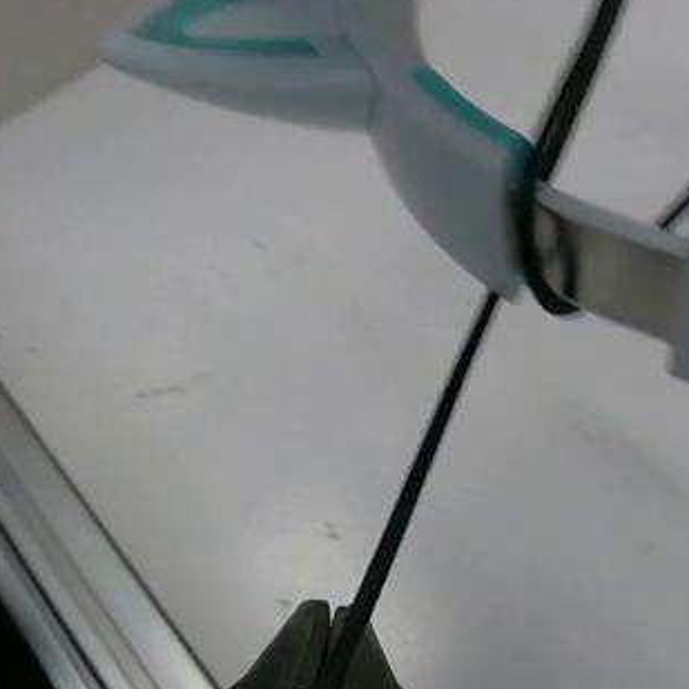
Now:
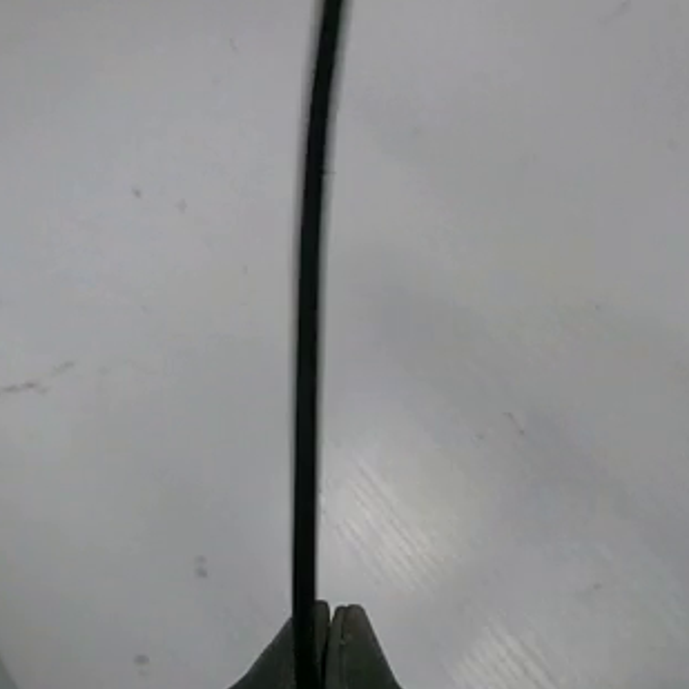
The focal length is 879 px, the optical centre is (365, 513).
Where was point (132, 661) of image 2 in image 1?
[278, 606]
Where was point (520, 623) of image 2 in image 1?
[596, 576]
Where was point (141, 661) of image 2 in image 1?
[286, 606]
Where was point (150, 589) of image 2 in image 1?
[290, 551]
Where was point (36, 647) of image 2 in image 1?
[193, 597]
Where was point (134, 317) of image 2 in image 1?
[263, 341]
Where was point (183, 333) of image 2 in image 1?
[307, 354]
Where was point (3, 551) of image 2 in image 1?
[158, 522]
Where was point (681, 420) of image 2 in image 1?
out of view
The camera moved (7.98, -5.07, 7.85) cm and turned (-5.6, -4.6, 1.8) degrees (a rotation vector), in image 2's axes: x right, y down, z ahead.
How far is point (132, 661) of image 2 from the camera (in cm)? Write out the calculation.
In image 1: (278, 606)
Lens distortion: small
With the camera's turn undone = (278, 606) rotated by (5.6, 4.6, -1.8) degrees = (351, 521)
Shift in x = 351 - 132 = 219 px
Pixels from centre = 351 - 365 = -14 px
Depth = (focal length × move right - pixels from centre × move ahead) / shift = (879 × 7.98 - (-14) × 7.85) / 219 = (7014.42 - (-109.9)) / 219 = 7124.32 / 219 = 32.5 cm
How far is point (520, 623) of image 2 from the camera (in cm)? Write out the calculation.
In image 1: (596, 576)
Lens distortion: small
With the camera's turn undone = (596, 576) rotated by (5.6, 4.6, -1.8) degrees = (673, 482)
Shift in x = 673 - 520 = 153 px
Pixels from centre = 673 - 365 = 308 px
Depth = (focal length × move right - pixels from centre × move ahead) / shift = (879 × 7.98 - 308 × 7.85) / 153 = (7014.42 - 2417.8) / 153 = 4596.62 / 153 = 30.0 cm
